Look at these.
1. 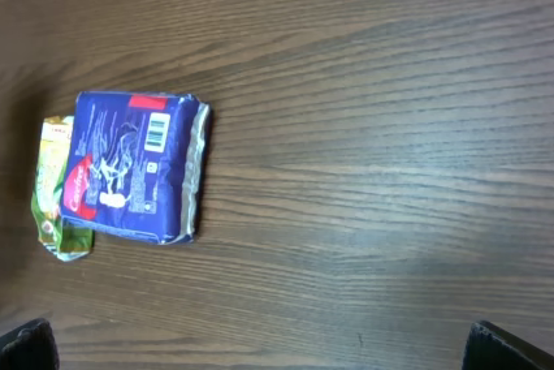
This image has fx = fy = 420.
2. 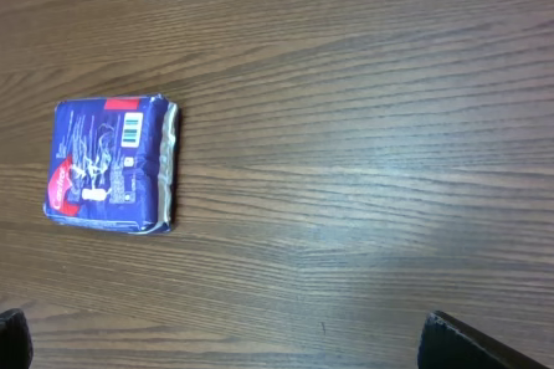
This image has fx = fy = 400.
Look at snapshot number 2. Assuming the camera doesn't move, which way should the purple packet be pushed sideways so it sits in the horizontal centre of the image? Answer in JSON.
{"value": "right"}
